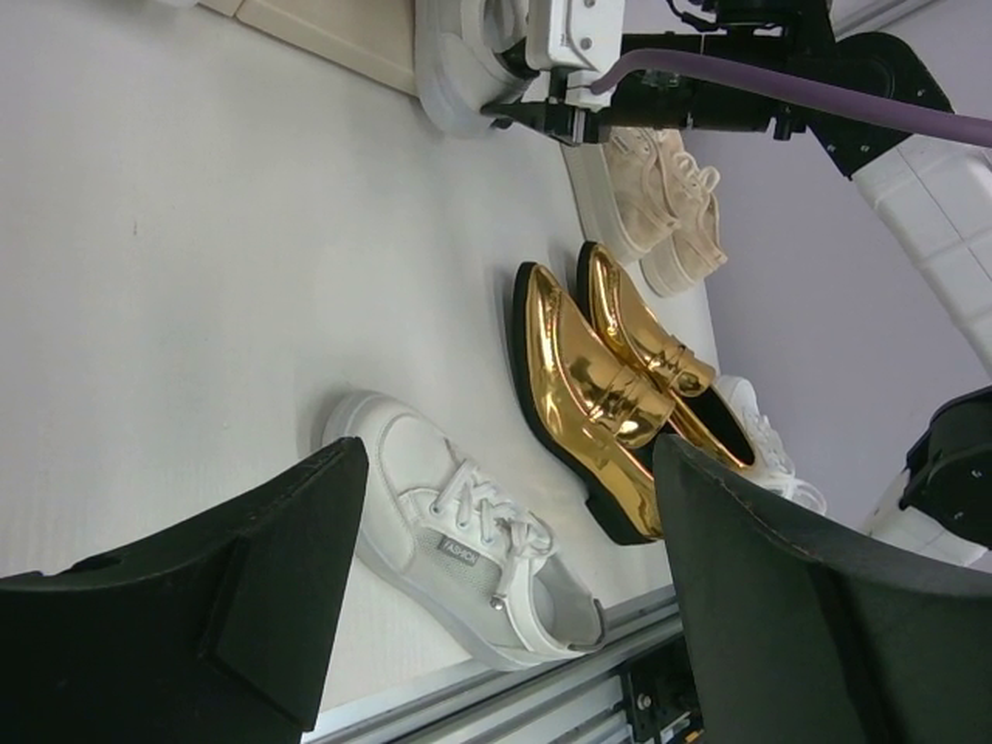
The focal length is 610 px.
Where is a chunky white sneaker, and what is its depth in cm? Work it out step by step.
Location: (442, 533)
Endpoints: (326, 429), (581, 655)
Span in pixels = √((581 − 326)² + (655 − 429)²) = 341 px
Physical span ≈ 22.4 cm
Depth = focal length × physical span / span in pixels = 610 × 22.4 / 341 = 40.1 cm
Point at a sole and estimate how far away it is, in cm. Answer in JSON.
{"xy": [600, 502], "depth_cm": 55.9}
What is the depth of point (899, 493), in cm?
41.2
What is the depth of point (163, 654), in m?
0.065
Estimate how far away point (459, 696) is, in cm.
42.5
